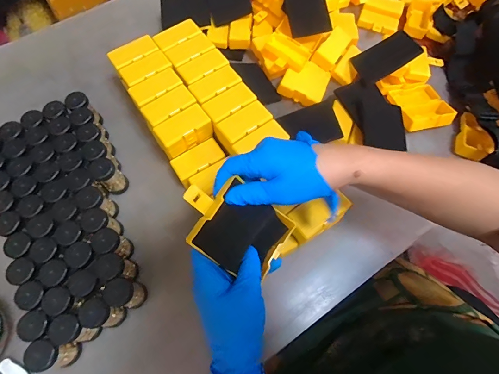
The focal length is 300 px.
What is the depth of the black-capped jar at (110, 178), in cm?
47.3
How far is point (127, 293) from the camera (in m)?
0.393
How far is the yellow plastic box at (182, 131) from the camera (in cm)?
47.7
